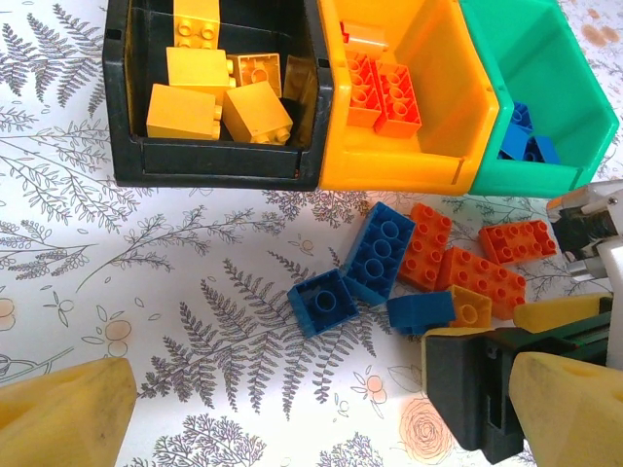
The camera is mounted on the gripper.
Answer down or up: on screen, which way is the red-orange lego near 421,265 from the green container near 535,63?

Down

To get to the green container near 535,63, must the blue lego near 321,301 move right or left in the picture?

Right

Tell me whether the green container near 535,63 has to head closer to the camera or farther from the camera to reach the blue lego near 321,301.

Closer

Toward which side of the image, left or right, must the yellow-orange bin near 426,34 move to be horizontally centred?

Left

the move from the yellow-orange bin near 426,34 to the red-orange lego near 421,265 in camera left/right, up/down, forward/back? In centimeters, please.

Left by 1.9 cm; down by 19.1 cm; back by 4.6 cm

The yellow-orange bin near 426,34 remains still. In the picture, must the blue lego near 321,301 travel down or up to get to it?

Up

